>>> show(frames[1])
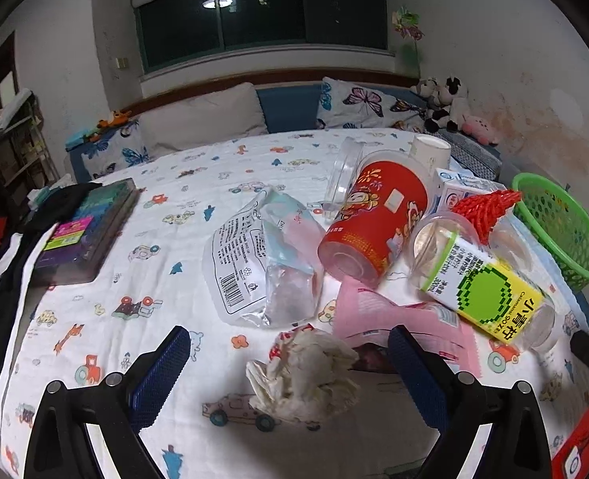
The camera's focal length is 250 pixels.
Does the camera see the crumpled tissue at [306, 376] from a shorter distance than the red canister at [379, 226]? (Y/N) Y
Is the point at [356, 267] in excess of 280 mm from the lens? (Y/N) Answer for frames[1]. N
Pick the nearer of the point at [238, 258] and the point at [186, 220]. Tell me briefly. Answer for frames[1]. The closer one is the point at [238, 258].
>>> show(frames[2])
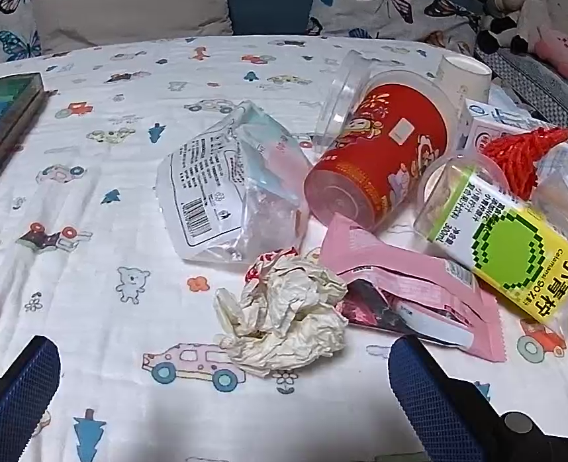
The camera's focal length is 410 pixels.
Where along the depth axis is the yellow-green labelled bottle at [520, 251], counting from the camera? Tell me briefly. Close to 216 mm.
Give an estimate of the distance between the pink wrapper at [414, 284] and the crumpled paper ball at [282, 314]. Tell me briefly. Roughly 77 mm.
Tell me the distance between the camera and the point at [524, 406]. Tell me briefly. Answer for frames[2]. I'd estimate 193 mm.
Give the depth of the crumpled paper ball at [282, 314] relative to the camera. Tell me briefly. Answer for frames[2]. Maybe 179 mm.
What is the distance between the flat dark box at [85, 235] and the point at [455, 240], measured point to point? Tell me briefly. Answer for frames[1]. Around 399 mm, point to point.
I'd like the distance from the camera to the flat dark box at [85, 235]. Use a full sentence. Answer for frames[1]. The camera is 236 mm from the flat dark box at [85, 235].
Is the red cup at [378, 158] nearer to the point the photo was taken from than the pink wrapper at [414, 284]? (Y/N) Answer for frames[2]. N
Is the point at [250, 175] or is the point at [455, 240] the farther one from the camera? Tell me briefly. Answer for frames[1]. The more distant is the point at [250, 175].
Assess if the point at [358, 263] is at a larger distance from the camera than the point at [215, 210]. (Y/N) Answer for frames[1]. N
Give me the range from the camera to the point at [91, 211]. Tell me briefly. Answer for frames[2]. Maybe 284 mm.
